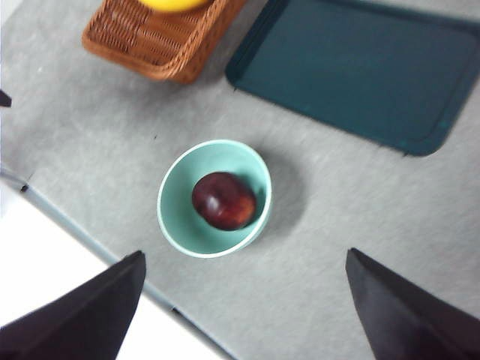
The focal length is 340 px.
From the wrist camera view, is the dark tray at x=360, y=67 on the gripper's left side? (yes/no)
No.
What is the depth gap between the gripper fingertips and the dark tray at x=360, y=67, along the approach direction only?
29.3 centimetres.
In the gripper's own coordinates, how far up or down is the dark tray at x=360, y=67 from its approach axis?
5.1 centimetres up.
